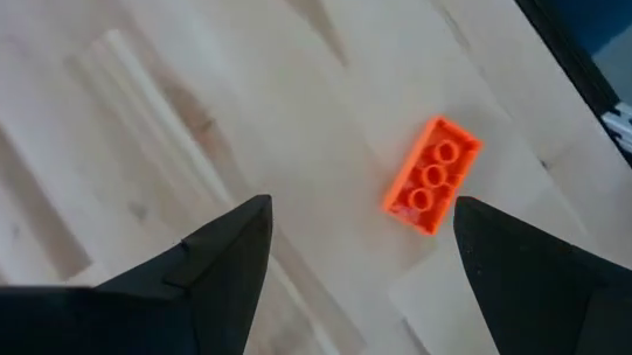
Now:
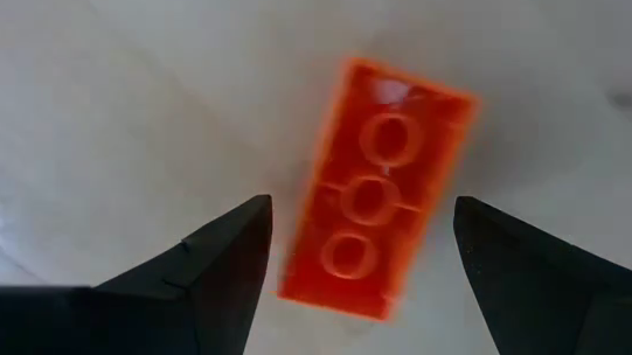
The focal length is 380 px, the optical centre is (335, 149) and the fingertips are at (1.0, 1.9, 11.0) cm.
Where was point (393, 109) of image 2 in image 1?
[451, 136]
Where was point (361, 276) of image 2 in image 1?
[426, 210]
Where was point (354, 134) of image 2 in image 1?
[432, 148]
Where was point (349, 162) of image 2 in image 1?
[428, 160]
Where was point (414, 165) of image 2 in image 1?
[454, 163]
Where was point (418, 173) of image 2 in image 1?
[456, 167]
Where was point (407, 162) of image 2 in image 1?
[452, 162]
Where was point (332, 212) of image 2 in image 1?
[417, 179]
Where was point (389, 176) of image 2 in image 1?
[444, 167]
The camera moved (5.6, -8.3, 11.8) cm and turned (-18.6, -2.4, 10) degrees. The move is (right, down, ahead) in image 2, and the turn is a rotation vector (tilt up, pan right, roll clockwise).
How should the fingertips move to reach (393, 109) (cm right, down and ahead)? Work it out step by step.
In image 1: (451, 136)
Lens distortion: small
Corrected for the turn = (451, 136) rotated by (18.6, 2.4, -10) degrees = (463, -18)
Disparity in y = -18 - 109 = -127 px
Pixels from centre = -18 - 149 = -167 px
Depth = (focal length · move down - pixels from centre · move ahead) / disparity = (380 · (-8.3) - (-167) · 11.8) / (-127) = (-3154 - (-1970.6)) / (-127) = -1183.4 / (-127) = 9.3 cm
Right of the camera = (x - centre x) · depth / focal length = (393 - 335) · 9.3 / 380 = 1.4 cm
Down from the camera = (y - centre y) · depth / focal length = (109 - 149) · 9.3 / 380 = -1.0 cm
Offset = (right, down, depth) - fingertips = (1.4, -1.0, 9.3) - (1.0, 1.9, 11.0) = (0.4, -2.9, -1.7) cm
Would closing now pinch that exact spot? no
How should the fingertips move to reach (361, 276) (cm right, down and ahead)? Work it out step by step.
In image 1: (426, 210)
Lens distortion: small
Corrected for the turn = (426, 210) rotated by (18.6, 2.4, -10) degrees = (442, 68)
Disparity in y = 68 - 276 = -208 px
Pixels from centre = 68 - 149 = -81 px
Depth = (focal length · move down - pixels from centre · move ahead) / disparity = (380 · (-8.3) - (-81) · 11.8) / (-208) = (-3154 - (-955.8)) / (-208) = -2198.2 / (-208) = 10.6 cm
Right of the camera = (x - centre x) · depth / focal length = (361 - 335) · 10.6 / 380 = 0.7 cm
Down from the camera = (y - centre y) · depth / focal length = (276 - 149) · 10.6 / 380 = 3.5 cm
Offset = (right, down, depth) - fingertips = (0.7, 3.5, 10.6) - (1.0, 1.9, 11.0) = (-0.3, 1.6, -0.4) cm
Would closing now pinch that exact spot? maybe
